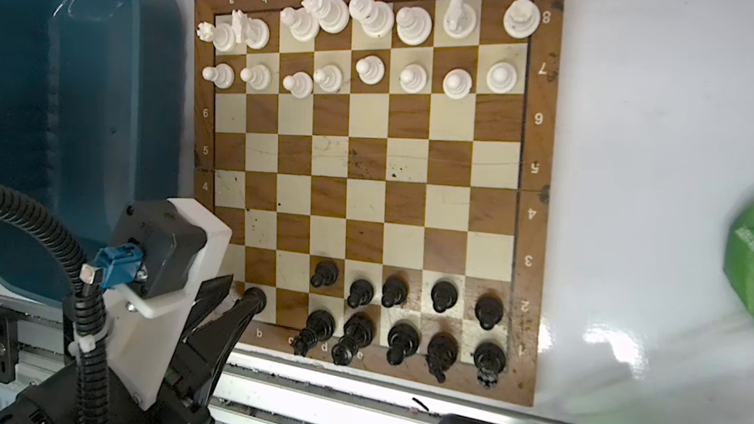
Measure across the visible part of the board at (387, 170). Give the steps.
Real size ≈ 23.5 cm
Edge pixels: (195, 161), (549, 178)
Size in the image = sqrt((549 - 195)^2 + (178 - 161)^2) = 354 px
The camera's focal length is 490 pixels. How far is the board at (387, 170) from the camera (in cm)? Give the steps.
Distance from the camera = focal length * real size / size in the image = 490 * 23.5 / 354 = 32.5 cm
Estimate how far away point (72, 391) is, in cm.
23.1
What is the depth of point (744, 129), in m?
0.247
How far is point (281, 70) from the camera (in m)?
0.327
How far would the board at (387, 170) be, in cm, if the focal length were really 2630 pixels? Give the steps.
Distance from the camera = focal length * real size / size in the image = 2630 * 23.5 / 354 = 174.6 cm
